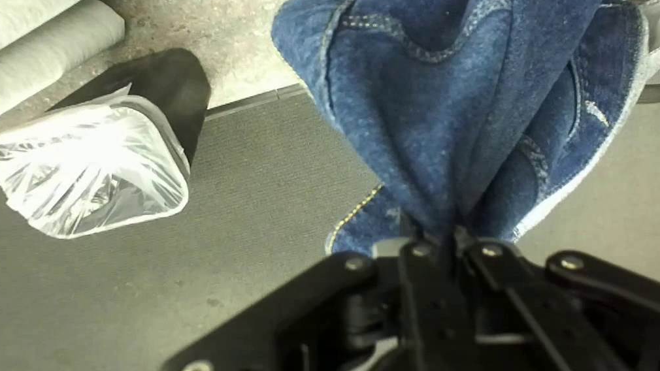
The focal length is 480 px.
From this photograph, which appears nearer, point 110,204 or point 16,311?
point 110,204

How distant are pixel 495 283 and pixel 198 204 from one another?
172.3 cm

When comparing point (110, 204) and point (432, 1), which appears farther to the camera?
point (110, 204)

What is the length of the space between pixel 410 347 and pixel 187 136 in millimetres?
1148

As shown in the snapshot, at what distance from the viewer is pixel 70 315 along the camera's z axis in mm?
2089

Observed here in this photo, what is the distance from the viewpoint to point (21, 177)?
1067 mm

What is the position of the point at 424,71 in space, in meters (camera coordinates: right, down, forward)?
(0.034, -0.041, 0.170)

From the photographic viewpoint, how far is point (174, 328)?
2137 mm

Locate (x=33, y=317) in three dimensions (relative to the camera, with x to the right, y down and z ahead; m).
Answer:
(-1.264, 0.561, 2.092)

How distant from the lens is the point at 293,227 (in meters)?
1.817

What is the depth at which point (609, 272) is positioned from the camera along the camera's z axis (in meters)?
0.116

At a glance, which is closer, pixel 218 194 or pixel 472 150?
pixel 472 150

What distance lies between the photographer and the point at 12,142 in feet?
3.352

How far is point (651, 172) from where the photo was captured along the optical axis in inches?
66.39

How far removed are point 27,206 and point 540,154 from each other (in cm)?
119.4

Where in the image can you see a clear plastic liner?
(94, 167)

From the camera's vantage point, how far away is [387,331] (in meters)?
0.126

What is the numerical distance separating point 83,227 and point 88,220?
0.020m

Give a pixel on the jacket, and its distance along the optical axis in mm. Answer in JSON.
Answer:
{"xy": [415, 102], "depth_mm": 162}
